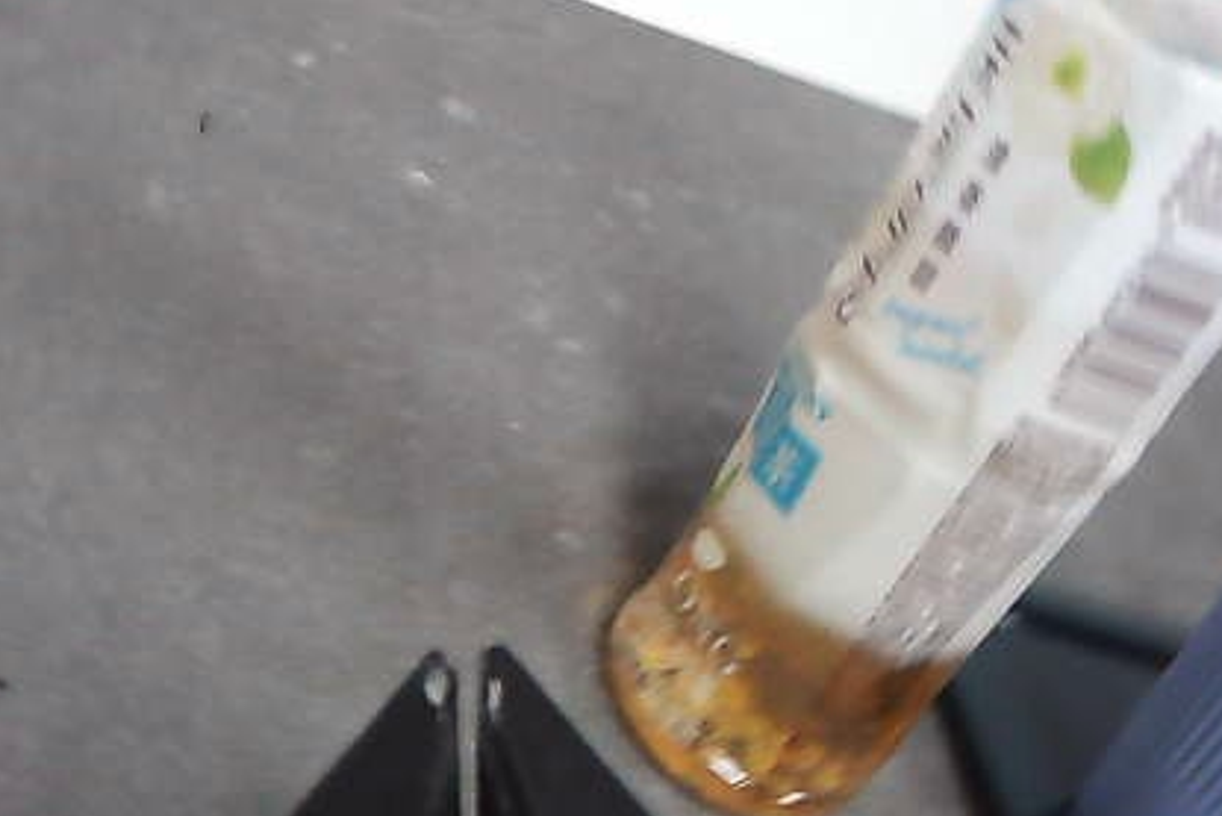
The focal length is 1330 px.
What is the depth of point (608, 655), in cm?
32.1
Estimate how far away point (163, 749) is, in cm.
25.7
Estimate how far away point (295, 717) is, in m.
0.275
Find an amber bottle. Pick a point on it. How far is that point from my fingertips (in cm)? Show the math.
Where the fingertips would meet: at (480, 691), depth ≈ 12.3 cm
Amber bottle: at (976, 328), depth ≈ 23.2 cm
Ahead = object depth - fingertip depth = 23.2 - 12.3 = 10.9 cm
Right of the fingertips ≈ 8.7 cm
Down from the fingertips ≈ -3.7 cm
Distance = √(ahead² + right² + down²) = √(10.9² + 8.7² + (-3.7)²) = 14.4 cm
